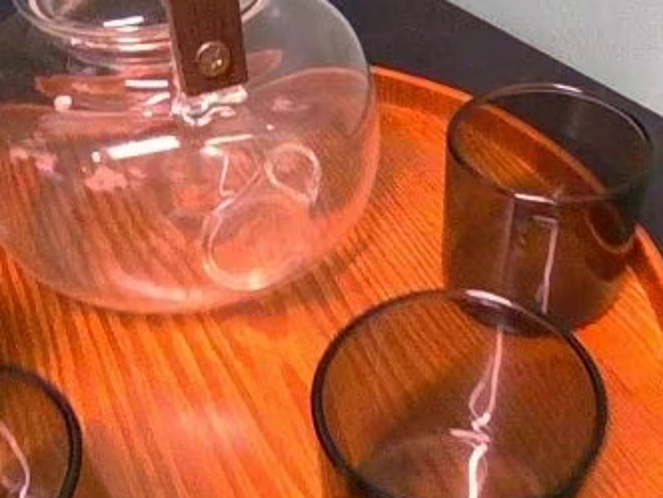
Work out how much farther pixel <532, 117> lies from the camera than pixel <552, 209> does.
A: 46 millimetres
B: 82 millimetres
A
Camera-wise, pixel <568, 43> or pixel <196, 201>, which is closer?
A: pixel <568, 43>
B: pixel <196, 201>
B
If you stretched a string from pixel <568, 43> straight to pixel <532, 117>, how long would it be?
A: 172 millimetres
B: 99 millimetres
A
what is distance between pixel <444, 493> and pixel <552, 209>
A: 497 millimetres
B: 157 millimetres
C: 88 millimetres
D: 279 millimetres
C
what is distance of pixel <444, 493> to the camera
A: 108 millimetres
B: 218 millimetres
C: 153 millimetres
B
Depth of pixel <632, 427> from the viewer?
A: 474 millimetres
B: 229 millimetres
B
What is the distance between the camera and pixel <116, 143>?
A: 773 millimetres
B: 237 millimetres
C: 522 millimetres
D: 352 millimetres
B
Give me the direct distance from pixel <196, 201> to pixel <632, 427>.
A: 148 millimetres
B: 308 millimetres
A
